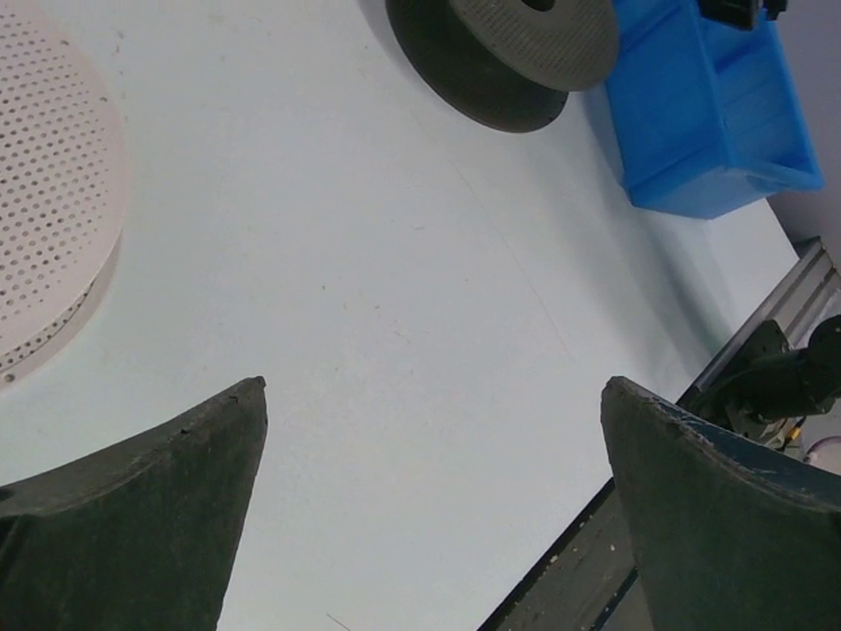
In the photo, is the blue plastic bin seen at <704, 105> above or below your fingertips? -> Above.
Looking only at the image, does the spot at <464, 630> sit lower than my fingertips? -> Yes.
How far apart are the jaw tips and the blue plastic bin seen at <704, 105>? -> 44.9 centimeters.
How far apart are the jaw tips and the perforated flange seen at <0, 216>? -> 19.9 centimeters.
